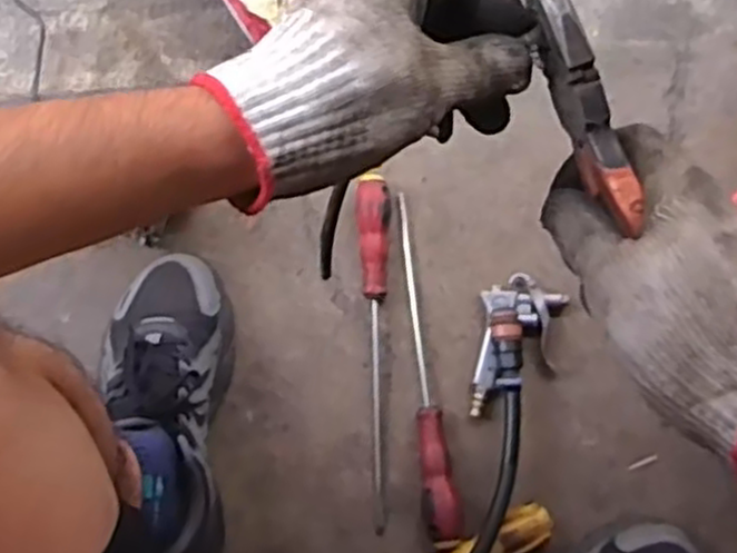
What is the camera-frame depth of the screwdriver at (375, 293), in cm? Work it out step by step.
Edges: (375, 172), (375, 529)
Real size parallel to the image plane ≈ 32.2 cm
Size in pixels = 529 - 172 = 357 px
Focal length ≈ 830 px
Depth = focal length * real size / size in pixels = 830 * 32.2 / 357 = 74.9 cm
